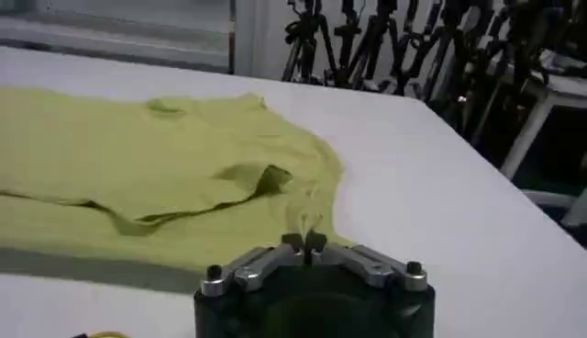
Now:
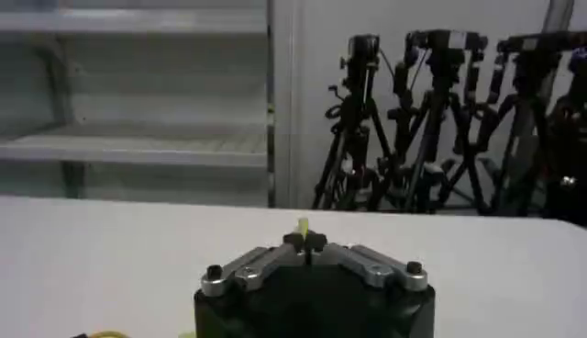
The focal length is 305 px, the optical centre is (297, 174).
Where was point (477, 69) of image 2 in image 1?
[416, 0]
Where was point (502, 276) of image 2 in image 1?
[355, 113]
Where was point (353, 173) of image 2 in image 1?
[302, 80]
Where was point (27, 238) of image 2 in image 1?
[51, 71]
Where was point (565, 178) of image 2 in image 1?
[460, 97]
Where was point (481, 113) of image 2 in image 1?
[417, 42]
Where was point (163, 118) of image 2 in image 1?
[131, 16]
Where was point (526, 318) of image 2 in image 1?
[355, 125]
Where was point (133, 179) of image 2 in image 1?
hidden
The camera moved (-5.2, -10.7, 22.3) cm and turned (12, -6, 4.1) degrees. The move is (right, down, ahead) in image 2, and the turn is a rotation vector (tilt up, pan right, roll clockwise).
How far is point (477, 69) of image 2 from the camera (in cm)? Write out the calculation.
In image 1: (416, 0)
Lens distortion: small
With the camera's turn undone = (416, 0) rotated by (-12, 6, -4.1) degrees = (431, 63)
Disparity in x = 431 − 477 = -46 px
Pixels from centre = 431 − 297 = 134 px
Depth = (focal length × move right − pixels from centre × move ahead) / disparity = (305 × (-5.2) − 134 × 22.3) / (-46) = (-1586 − 2988.2) / (-46) = -4574.2 / (-46) = 99.4 cm
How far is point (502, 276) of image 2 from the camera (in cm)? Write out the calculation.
In image 1: (355, 113)
Lens distortion: small
With the camera's turn undone = (355, 113) rotated by (-12, 6, -4.1) degrees = (385, 172)
Disparity in x = 385 − 502 = -117 px
Pixels from centre = 385 − 297 = 88 px
Depth = (focal length × move right − pixels from centre × move ahead) / disparity = (305 × (-5.2) − 88 × 22.3) / (-117) = (-1586 − 1962.4) / (-117) = -3548.4 / (-117) = 30.3 cm
